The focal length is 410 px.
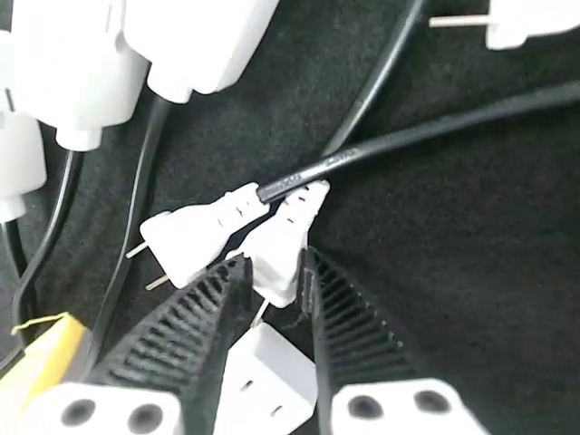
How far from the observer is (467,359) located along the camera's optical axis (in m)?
0.125

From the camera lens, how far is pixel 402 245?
4.62 inches

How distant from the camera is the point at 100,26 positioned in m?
0.097

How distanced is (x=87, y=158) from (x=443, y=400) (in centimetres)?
12.0

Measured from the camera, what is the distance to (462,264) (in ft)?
0.377

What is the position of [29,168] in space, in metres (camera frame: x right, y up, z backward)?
(-0.083, 0.014, -0.134)

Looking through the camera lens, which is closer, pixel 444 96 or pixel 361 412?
pixel 361 412

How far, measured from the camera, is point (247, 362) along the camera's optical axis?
0.420ft

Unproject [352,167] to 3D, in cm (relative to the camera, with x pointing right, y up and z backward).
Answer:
(1.8, 1.2, -11.3)

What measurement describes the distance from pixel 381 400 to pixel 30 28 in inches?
4.33

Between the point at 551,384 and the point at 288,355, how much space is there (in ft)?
0.258

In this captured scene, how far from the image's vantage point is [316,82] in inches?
4.21

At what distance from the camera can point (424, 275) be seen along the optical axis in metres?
0.119

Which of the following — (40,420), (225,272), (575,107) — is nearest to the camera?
(40,420)

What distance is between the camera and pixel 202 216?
124 mm

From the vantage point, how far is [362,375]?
0.278 ft

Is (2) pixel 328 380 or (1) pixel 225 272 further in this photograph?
(1) pixel 225 272

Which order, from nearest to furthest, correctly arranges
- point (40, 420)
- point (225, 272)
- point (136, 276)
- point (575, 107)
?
point (40, 420) → point (575, 107) → point (225, 272) → point (136, 276)

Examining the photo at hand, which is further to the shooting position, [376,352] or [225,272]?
[225,272]

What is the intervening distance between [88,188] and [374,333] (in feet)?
0.335

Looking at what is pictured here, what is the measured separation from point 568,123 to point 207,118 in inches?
3.59

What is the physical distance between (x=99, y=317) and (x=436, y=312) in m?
0.122

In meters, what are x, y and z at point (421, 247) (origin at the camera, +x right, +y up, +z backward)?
(0.039, -0.010, -0.116)
